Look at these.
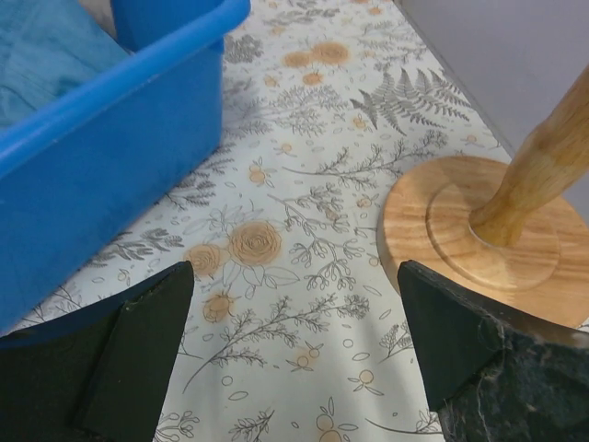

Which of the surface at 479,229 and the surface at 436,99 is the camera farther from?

surface at 436,99

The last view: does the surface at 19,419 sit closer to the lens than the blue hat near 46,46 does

yes

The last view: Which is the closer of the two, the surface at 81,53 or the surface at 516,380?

surface at 516,380

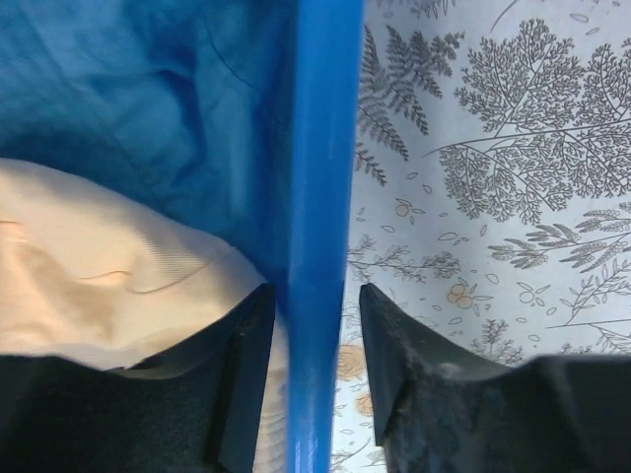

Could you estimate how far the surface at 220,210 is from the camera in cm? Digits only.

20.2

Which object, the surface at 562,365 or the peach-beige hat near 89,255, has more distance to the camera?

peach-beige hat near 89,255

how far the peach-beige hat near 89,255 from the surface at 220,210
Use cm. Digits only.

6.4

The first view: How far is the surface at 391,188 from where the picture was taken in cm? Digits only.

28.2

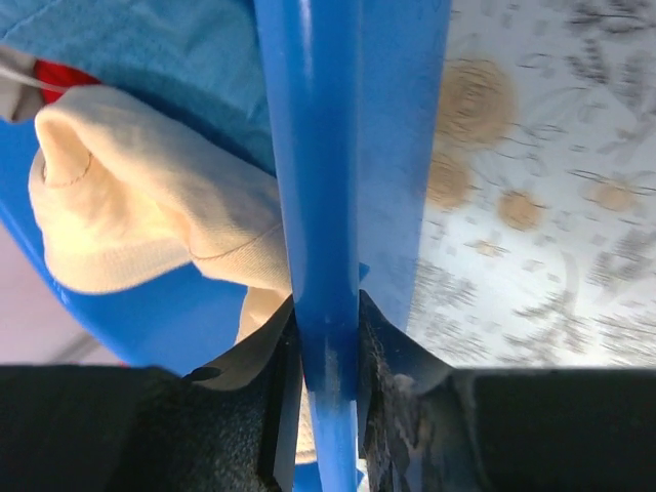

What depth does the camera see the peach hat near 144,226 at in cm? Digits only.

20.8

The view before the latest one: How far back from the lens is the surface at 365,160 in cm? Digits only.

23.0

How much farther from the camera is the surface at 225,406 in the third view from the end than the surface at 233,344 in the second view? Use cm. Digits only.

12.3

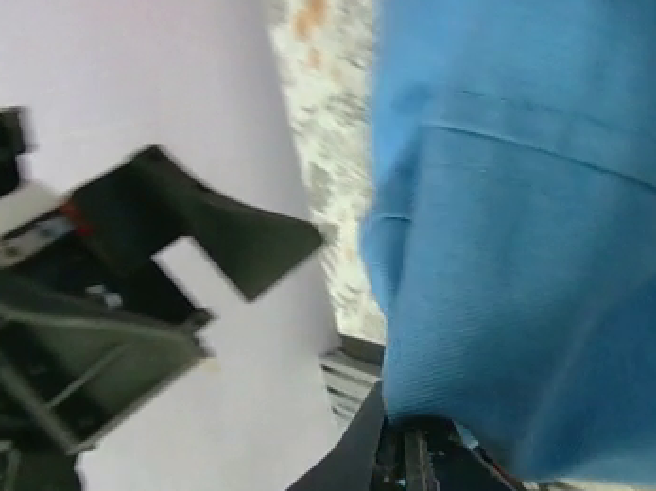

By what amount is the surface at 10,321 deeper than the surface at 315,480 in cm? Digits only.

23.5

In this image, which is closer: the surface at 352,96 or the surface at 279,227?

surface at 279,227

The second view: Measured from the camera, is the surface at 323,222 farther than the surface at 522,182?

no

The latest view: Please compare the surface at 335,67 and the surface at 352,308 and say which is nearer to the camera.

surface at 335,67

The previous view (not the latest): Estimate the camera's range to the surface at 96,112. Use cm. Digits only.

17.4

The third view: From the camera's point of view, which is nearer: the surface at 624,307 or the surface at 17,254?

surface at 624,307

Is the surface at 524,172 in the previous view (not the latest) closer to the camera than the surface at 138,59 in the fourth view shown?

yes

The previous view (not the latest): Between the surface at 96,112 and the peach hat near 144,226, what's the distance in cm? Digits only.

5.9

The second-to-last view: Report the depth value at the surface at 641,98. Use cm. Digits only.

13.9

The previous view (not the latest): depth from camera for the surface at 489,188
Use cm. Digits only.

19.0

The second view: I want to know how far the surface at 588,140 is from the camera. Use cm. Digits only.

20.7

